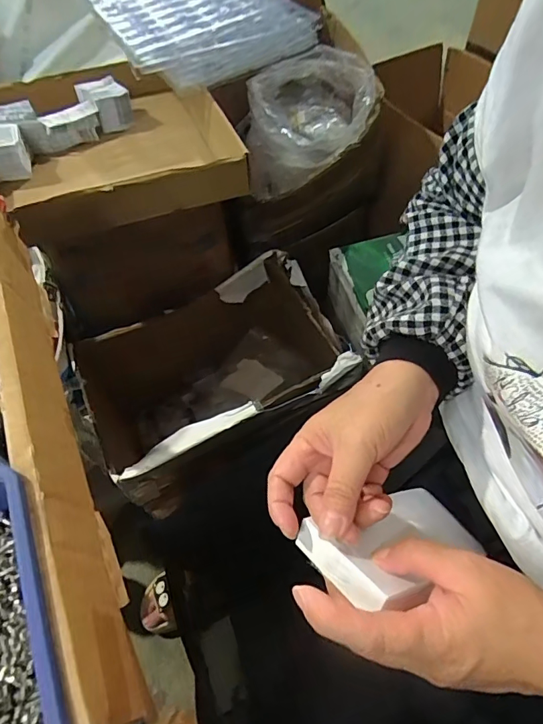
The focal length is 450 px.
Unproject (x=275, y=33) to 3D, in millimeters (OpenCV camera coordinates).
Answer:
(6, -507, 698)

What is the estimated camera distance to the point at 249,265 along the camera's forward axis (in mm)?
855

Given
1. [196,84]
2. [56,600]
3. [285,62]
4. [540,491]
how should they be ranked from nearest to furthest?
[56,600], [540,491], [196,84], [285,62]

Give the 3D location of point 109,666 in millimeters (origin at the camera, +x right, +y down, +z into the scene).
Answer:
(-68, 128, 190)

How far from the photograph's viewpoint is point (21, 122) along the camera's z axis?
27.25 inches

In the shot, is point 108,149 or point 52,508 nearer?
point 52,508

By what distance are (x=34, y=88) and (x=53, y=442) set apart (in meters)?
0.804

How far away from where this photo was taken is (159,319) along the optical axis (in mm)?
817

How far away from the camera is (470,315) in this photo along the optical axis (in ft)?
0.910

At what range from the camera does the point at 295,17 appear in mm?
722

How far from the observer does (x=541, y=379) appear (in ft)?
0.745

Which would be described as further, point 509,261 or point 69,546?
point 509,261

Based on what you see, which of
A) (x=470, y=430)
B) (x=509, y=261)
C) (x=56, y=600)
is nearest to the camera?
(x=56, y=600)

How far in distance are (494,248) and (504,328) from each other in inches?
1.95

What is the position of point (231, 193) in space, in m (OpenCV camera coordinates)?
(-0.055, -0.231, 0.618)

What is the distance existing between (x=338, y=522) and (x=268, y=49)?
736 mm

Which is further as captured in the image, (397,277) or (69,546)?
(397,277)

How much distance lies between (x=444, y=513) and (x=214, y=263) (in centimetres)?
64.3

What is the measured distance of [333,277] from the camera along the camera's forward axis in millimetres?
909

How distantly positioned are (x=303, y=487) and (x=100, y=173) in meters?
0.603

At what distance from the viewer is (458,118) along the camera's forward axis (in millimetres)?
329

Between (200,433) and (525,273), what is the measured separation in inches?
21.04

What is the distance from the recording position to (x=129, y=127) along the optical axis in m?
0.759
